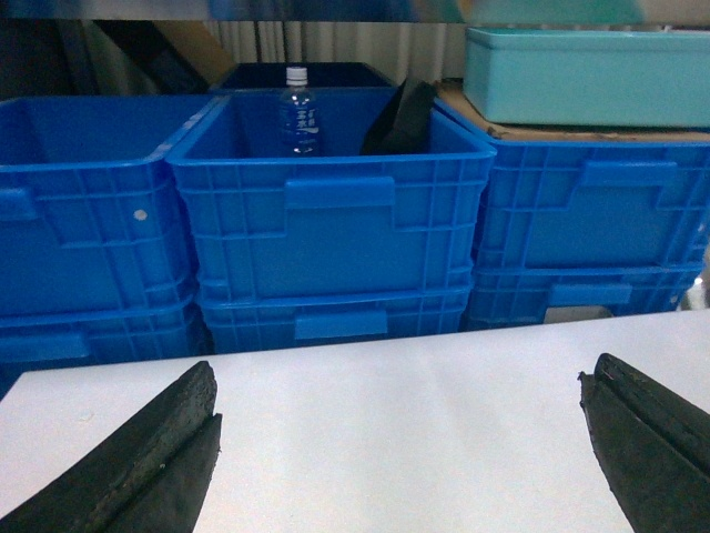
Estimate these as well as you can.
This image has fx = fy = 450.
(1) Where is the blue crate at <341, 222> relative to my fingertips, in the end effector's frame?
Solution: Left: 3.0 cm; down: 11.3 cm; forward: 34.1 cm
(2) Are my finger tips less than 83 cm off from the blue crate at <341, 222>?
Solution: Yep
